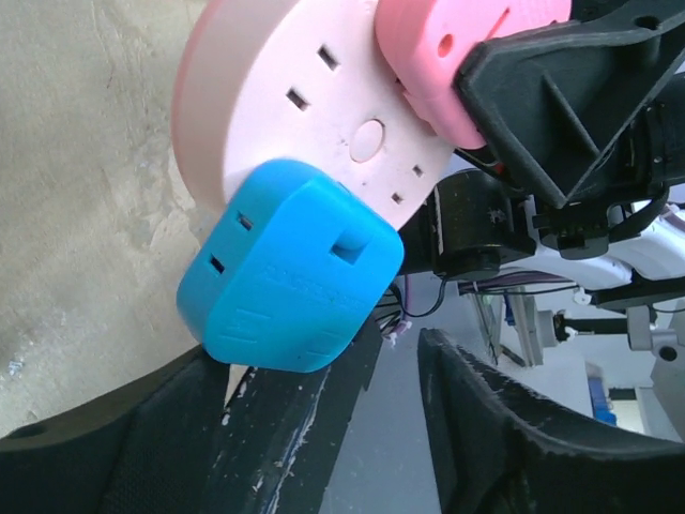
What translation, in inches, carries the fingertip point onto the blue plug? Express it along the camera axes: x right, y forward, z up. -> (-0.4, -1.1, 0.8)
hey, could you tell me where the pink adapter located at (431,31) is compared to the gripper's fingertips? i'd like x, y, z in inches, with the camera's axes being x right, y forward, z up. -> (1.0, -1.6, 3.1)
